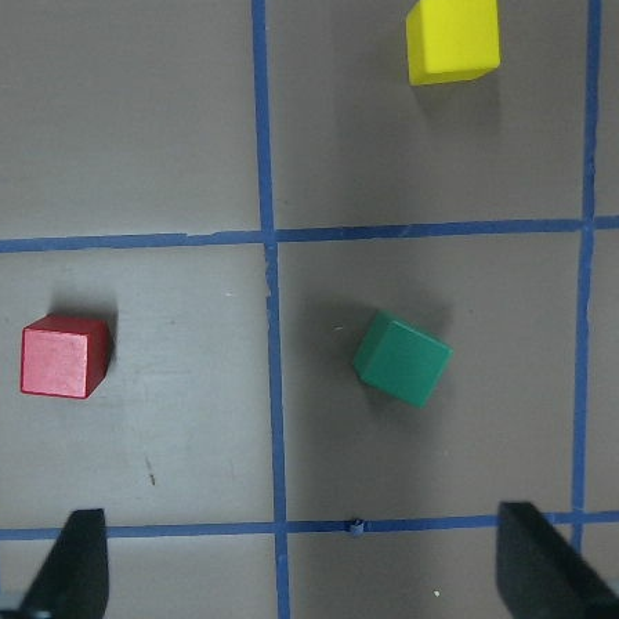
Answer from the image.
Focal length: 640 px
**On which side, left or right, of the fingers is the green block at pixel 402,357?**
right

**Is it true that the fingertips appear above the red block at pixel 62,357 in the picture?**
No.

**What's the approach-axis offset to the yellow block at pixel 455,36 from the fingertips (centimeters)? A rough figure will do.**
28

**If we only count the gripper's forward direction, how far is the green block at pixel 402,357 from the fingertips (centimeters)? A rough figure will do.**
29

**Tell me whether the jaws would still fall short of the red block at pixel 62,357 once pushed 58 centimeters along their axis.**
No.

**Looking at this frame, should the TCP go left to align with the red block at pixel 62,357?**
Yes.

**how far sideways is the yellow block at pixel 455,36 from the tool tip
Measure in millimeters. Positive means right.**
121

